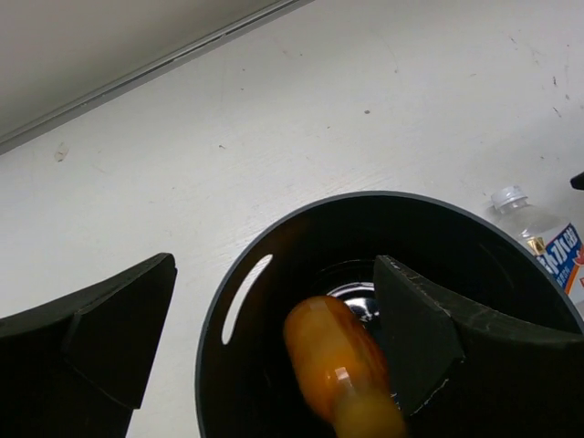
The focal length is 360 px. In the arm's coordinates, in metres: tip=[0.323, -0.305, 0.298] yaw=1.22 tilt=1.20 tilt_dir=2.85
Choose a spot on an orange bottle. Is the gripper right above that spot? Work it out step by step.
Orange bottle: at (339, 365)
Going straight down, the gripper lands at: (303, 297)
Gap right in the image ≈ 0.026 m
Gap up in the image ≈ -0.047 m
Image right, in the arm's axes = (cos(yaw), sin(yaw)) = (cos(1.22), sin(1.22)) = (0.344, 0.939)
Image up, in the arm's axes = (-sin(yaw), cos(yaw)) = (-0.939, 0.344)
Move = gap right · image right + gap up · image up = 0.026 · (0.344, 0.939) + (-0.047) · (-0.939, 0.344) = (0.053, 0.008) m
New position = tip + move = (0.323, -0.305) + (0.053, 0.008) = (0.376, -0.297) m
Distance to move = √(0.053² + 0.008²) = 0.054 m
Lined up (within 0.02 m)? 0.054 ≥ 0.02, so no
